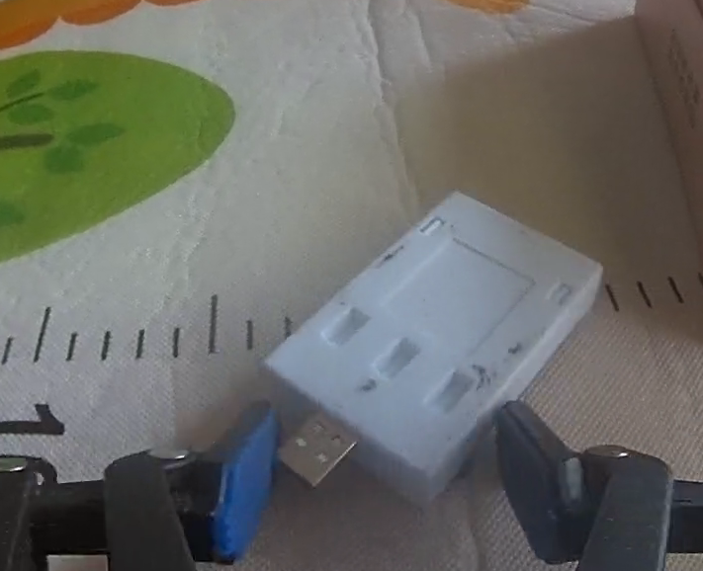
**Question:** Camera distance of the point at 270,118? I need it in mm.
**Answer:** I'd say 267 millimeters.

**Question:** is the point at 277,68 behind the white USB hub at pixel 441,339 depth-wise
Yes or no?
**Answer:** yes

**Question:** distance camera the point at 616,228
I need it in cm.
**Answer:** Roughly 21.9 centimeters from the viewpoint.

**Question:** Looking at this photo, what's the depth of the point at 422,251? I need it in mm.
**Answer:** Somewhere near 176 millimeters.

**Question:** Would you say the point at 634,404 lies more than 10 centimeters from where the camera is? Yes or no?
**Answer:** yes

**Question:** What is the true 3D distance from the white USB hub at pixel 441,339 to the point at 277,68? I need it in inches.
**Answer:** Roughly 6.8 inches.

